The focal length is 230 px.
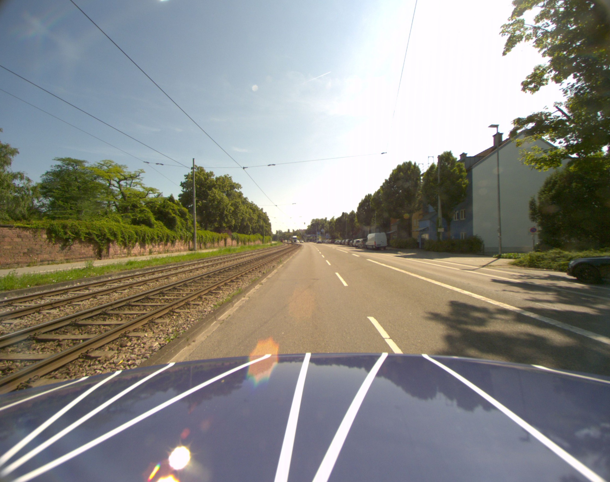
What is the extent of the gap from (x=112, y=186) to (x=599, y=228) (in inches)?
1973

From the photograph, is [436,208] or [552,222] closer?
[552,222]

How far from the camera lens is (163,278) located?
1071 cm

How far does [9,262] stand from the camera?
36.4 feet

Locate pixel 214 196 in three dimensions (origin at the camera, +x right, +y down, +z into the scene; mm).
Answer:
(-17256, -8577, 43574)

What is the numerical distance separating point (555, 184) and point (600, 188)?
2304 mm

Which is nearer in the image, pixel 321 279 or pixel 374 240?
pixel 321 279

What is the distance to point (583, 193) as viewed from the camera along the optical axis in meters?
12.6

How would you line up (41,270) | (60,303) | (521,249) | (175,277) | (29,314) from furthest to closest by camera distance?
1. (521,249)
2. (41,270)
3. (175,277)
4. (60,303)
5. (29,314)

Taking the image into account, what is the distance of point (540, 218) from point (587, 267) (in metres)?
9.65

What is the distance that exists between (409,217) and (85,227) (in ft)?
120

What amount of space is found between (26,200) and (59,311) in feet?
92.9

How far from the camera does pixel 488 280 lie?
8.77m

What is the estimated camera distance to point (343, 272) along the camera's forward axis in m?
11.3

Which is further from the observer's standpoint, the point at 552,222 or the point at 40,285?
the point at 552,222

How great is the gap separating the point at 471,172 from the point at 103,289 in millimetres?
32027

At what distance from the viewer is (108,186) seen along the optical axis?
33721 mm

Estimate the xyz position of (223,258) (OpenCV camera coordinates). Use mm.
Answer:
(-7067, 1532, 19901)

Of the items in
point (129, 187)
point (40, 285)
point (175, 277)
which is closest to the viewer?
point (40, 285)

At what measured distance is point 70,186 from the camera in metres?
48.1

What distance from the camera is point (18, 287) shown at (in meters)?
7.12

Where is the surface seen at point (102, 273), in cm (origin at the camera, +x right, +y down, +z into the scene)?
(-887, 142, 1010)

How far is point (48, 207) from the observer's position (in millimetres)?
61761
